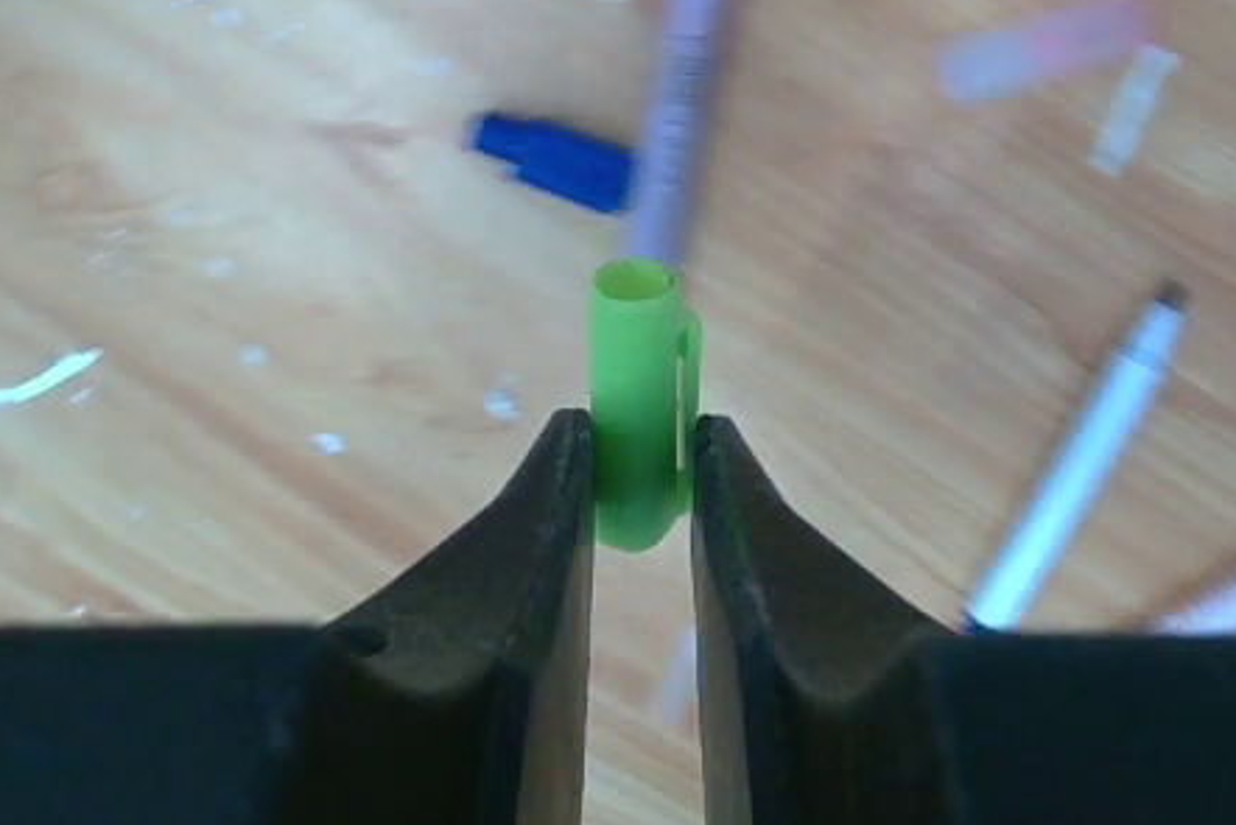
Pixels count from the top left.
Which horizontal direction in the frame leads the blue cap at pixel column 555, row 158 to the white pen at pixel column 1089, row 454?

right

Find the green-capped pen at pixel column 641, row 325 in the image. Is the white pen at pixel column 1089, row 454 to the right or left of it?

right

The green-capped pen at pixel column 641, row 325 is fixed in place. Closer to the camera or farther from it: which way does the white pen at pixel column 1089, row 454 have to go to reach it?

closer

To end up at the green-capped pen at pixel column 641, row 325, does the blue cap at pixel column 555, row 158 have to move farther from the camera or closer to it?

closer

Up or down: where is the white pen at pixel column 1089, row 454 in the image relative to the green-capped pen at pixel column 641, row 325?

down

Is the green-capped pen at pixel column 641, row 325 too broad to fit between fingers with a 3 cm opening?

no

